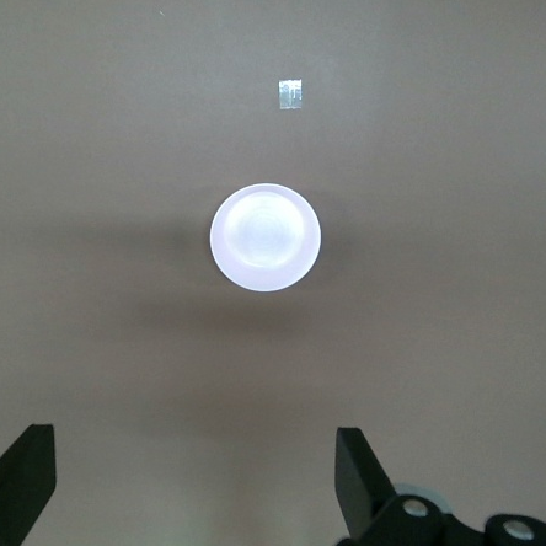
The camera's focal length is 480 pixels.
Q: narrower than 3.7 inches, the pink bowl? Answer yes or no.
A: no
